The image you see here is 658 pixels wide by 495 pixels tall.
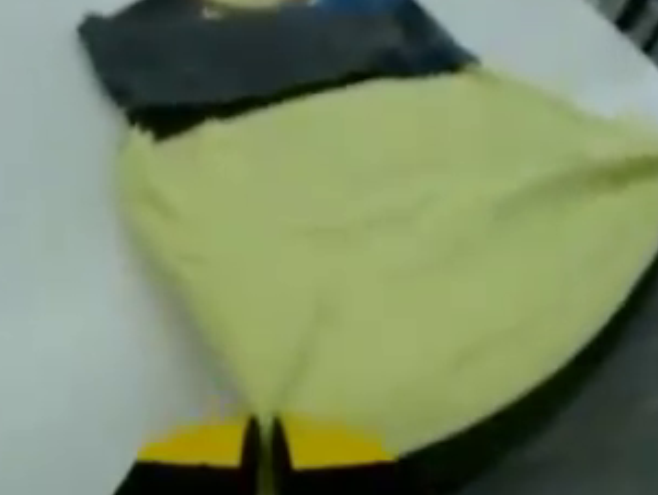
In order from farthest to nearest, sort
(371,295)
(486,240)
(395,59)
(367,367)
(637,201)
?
1. (395,59)
2. (637,201)
3. (486,240)
4. (371,295)
5. (367,367)

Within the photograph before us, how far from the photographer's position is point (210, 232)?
0.22 m

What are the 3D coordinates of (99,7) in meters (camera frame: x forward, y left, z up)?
(0.348, 0.207, 0.223)

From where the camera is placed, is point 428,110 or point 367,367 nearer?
point 367,367

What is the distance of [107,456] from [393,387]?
0.415 feet

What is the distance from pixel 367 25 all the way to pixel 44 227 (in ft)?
1.02

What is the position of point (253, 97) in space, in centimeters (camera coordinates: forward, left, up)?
(28.7, 4.7, 9.8)

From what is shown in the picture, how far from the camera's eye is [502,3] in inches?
22.42

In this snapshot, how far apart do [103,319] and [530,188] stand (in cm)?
25.2

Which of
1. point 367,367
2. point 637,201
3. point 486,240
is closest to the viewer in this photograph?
point 367,367

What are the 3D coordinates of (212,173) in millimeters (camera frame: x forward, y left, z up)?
(246, 64, 41)

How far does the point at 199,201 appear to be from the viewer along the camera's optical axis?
233 millimetres

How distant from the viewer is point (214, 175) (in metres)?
0.24

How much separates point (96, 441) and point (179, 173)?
14.7 centimetres

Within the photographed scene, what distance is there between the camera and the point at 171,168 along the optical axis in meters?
0.24

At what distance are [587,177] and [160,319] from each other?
27.9 cm

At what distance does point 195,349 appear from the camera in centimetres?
20.9

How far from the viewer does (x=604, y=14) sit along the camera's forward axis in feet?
5.92

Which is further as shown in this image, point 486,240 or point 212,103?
point 212,103

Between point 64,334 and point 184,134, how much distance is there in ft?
0.45

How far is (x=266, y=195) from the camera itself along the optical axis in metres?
0.24

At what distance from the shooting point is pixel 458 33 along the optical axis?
0.47 metres

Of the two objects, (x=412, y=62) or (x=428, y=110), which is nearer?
(x=428, y=110)
